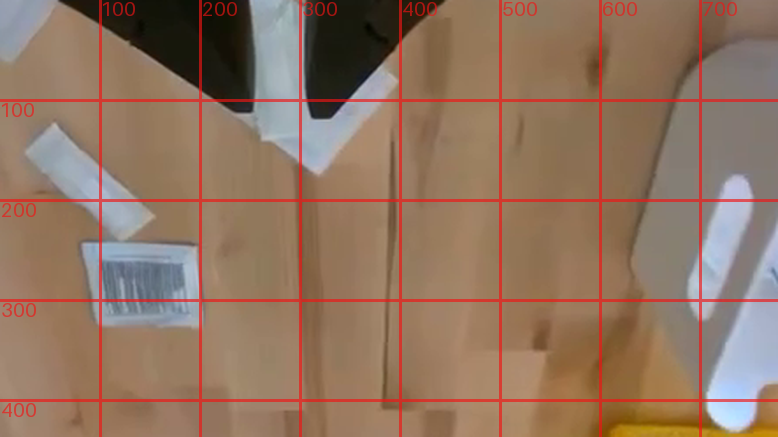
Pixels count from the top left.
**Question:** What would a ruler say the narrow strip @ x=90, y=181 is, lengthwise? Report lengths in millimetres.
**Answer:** Approximately 60 millimeters

